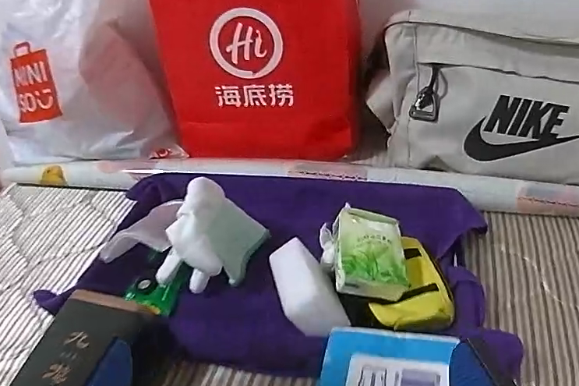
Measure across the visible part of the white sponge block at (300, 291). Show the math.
Physical size ≈ 4.0 cm
Opposite edges: (280, 302), (328, 278)
Size in the image = √((328 − 280)² + (302 − 278)²) = 54 px
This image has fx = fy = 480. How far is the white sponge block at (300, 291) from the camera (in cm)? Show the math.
Distance from the camera = focal length × physical size / size in the image = 480 × 4.0 / 54 = 35.6 cm
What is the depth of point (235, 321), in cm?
37.3
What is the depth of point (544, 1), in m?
0.52
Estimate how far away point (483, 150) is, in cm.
48.3
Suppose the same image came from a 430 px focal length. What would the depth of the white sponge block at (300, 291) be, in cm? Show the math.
Distance from the camera = focal length × physical size / size in the image = 430 × 4.0 / 54 = 31.9 cm
